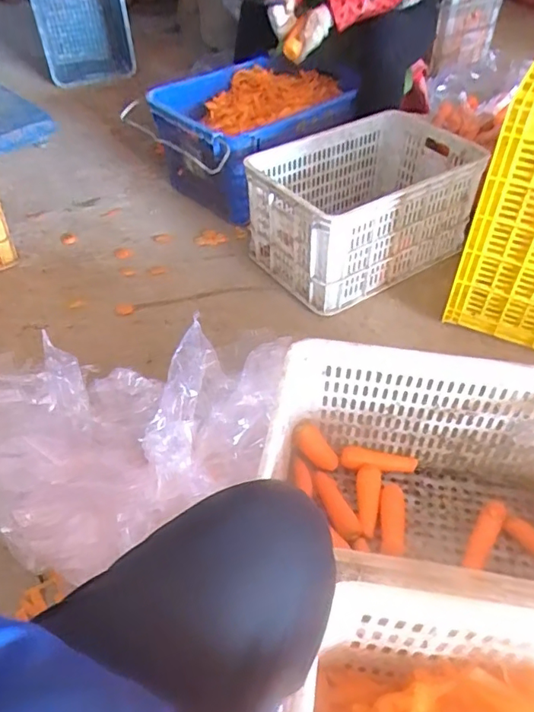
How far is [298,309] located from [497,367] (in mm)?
582

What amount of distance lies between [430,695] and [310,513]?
12.49 inches

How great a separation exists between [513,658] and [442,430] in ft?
1.336

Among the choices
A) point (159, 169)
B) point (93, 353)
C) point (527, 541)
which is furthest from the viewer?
point (159, 169)

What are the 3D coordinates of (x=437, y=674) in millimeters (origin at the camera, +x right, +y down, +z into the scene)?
(193, 360, 613)

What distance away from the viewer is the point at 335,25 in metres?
1.468

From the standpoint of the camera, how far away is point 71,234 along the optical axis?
154.5 cm

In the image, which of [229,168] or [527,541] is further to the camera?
[229,168]

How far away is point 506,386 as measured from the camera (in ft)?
2.774

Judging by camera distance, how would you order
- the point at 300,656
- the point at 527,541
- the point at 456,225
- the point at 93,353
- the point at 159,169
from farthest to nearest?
the point at 159,169 > the point at 456,225 > the point at 93,353 > the point at 527,541 > the point at 300,656

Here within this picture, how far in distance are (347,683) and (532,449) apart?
50.2 centimetres

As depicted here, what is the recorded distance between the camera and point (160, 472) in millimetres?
722

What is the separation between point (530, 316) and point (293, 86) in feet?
3.332

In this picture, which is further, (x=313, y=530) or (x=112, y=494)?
(x=112, y=494)

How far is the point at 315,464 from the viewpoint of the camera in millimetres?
982

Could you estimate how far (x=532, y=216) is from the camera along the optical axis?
1.032 meters

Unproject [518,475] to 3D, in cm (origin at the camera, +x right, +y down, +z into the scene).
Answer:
(45.5, 21.5, 98.1)

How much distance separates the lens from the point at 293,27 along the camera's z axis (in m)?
1.447

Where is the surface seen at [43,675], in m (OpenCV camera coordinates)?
(-0.128, 0.182, 0.310)

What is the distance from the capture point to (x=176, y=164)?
163.9 centimetres

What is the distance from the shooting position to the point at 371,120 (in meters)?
1.465

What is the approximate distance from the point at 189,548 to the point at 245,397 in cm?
40.1

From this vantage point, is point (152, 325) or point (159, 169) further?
point (159, 169)
